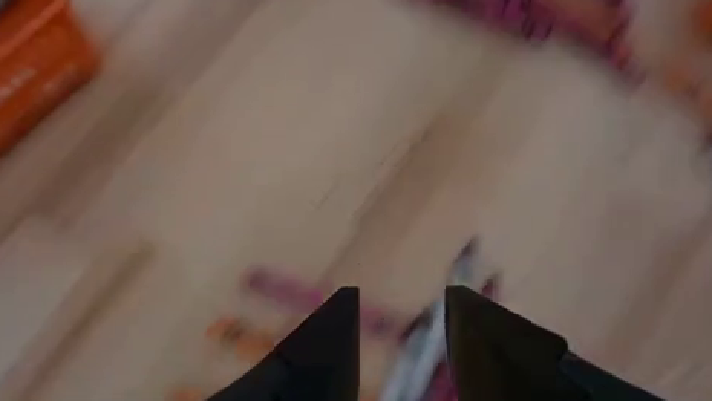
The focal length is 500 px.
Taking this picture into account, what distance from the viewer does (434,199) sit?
24.2 cm

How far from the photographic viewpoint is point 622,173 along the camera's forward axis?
0.24 metres

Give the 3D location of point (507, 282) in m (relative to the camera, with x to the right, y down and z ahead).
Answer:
(0.072, 0.039, 0.232)

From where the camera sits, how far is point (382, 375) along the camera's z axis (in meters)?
0.22

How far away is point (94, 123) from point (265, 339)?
140 mm

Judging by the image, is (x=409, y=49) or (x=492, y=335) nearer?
(x=492, y=335)

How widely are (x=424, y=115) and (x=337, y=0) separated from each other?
0.08 meters

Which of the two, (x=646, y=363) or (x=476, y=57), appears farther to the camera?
(x=476, y=57)

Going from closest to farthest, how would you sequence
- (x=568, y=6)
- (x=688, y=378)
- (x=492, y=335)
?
(x=492, y=335) < (x=688, y=378) < (x=568, y=6)

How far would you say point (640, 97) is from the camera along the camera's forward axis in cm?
25.1

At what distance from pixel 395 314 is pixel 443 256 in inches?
1.40

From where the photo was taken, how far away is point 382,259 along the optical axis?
0.23 meters

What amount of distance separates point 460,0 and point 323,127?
0.10 m

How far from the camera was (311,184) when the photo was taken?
244mm

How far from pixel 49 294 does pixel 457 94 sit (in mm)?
221

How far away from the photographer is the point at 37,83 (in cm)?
23.1

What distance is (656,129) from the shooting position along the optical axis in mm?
247

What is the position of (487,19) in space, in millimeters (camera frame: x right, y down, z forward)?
(68, -94, 261)

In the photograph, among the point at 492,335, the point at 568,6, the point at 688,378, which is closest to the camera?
the point at 492,335

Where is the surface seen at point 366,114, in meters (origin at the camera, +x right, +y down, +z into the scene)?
(0.005, -0.043, 0.252)

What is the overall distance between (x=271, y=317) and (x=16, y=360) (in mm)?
121

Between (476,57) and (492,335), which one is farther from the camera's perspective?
(476,57)

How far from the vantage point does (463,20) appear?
0.861ft
